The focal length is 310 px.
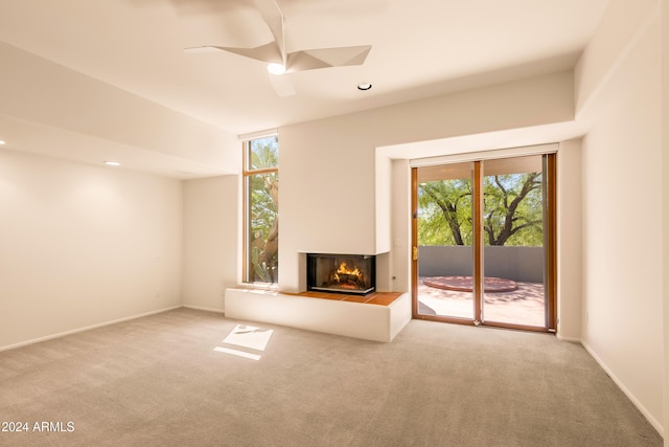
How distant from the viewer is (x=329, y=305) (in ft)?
14.3

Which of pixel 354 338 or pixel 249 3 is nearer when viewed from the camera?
pixel 249 3

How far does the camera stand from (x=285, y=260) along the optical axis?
512cm

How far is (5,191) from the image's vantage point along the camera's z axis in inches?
155

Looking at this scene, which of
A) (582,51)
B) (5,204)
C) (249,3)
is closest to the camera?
(249,3)

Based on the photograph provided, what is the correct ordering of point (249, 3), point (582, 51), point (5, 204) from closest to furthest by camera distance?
1. point (249, 3)
2. point (582, 51)
3. point (5, 204)

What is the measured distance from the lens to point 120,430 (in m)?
2.24

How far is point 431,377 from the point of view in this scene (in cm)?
301

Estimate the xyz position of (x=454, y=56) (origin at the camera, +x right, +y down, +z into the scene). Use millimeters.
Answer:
(1194, -1669, 3107)

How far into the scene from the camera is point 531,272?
443 cm

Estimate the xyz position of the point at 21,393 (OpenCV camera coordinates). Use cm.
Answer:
(-280, 151, 279)

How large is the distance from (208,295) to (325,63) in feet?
15.9

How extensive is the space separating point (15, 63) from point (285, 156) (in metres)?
3.14

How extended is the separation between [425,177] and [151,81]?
400 cm

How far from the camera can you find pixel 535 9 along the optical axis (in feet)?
8.10

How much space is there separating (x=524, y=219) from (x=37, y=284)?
6.78 m

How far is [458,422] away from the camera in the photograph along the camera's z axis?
7.55 ft

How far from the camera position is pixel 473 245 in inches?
185

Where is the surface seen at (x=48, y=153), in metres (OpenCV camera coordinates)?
(-3.80, -0.93, 4.14)

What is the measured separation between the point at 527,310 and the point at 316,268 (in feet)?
10.5

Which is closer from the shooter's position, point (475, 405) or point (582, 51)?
point (475, 405)

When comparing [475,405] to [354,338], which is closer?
[475,405]

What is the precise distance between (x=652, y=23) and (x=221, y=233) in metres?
5.77
